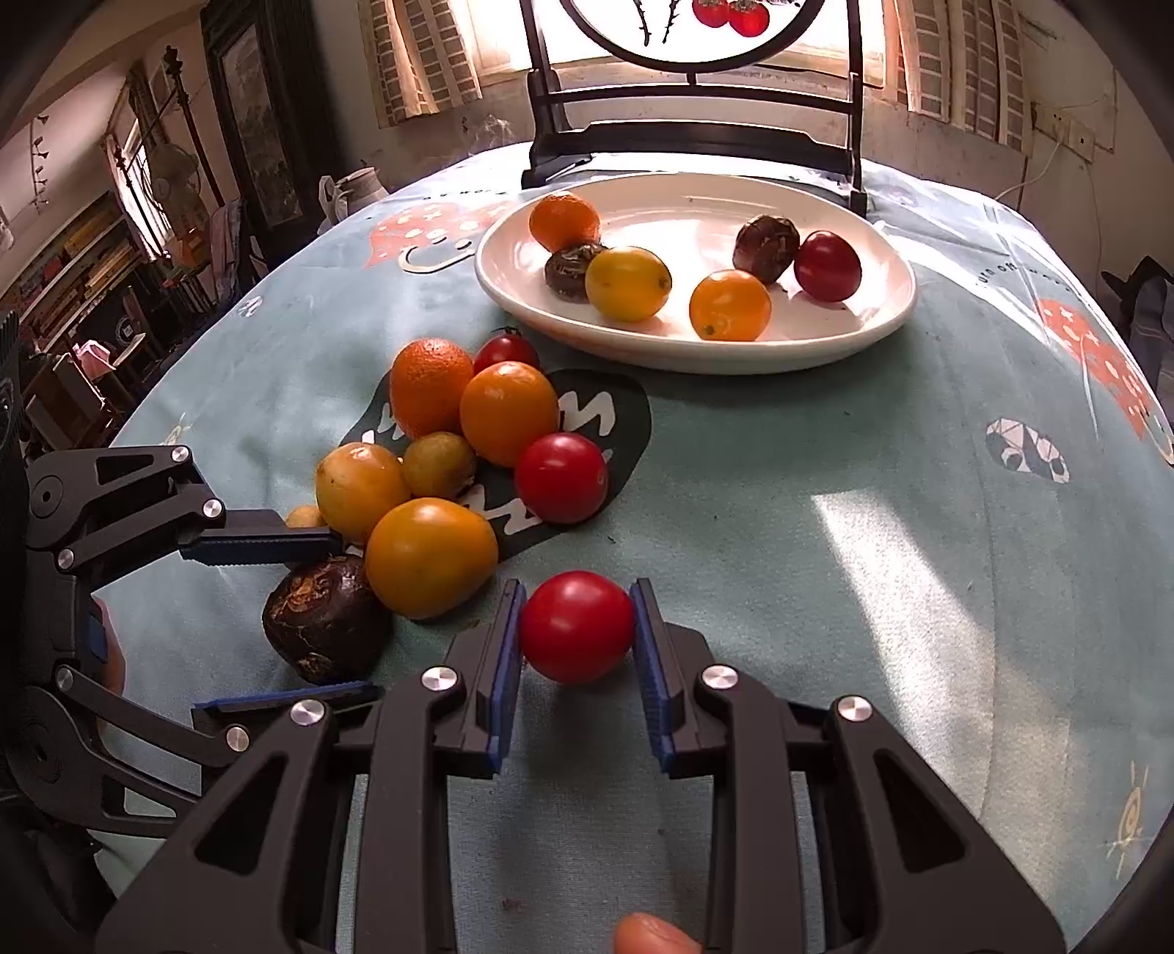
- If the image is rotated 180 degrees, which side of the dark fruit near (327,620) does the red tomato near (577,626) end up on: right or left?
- left
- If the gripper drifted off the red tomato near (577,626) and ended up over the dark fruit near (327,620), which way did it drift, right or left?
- left
